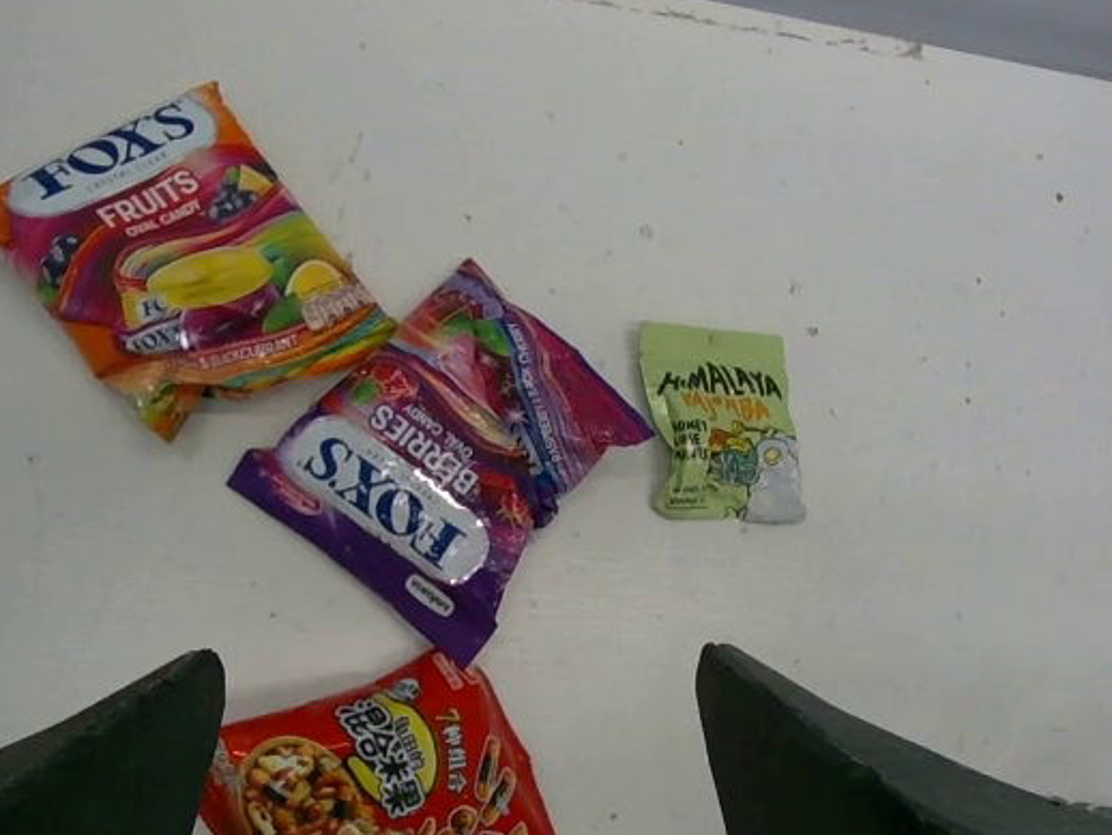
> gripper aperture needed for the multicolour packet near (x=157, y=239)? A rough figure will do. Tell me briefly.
That'd be about 11 cm.
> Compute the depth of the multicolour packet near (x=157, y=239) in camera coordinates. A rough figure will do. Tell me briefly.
35 cm or so.
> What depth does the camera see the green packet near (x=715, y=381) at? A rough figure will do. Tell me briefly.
Looks like 44 cm.
